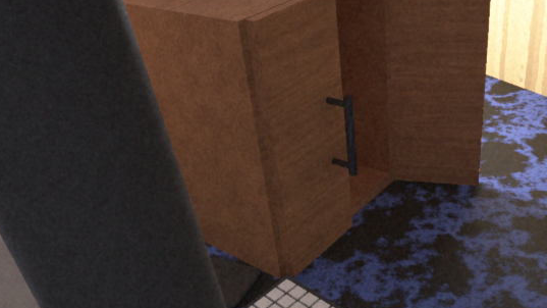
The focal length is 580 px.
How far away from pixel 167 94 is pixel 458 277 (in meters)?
0.42

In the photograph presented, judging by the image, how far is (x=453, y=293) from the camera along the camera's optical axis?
26.05 inches

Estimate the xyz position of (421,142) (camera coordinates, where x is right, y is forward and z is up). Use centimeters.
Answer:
(21.9, 83.7, 1.7)

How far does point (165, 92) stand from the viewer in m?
0.71

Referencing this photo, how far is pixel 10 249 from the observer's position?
24.0 centimetres

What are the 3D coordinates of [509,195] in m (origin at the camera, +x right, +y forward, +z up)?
(0.345, 0.813, -0.060)

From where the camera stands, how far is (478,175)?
0.83 m

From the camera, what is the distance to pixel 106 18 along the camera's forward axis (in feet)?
0.70

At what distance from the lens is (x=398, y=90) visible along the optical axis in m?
0.81

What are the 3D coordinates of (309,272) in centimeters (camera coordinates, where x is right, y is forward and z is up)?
(4.6, 73.0, -15.2)

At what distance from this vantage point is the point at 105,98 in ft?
0.70

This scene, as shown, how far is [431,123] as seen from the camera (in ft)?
2.68

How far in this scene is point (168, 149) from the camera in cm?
25.0
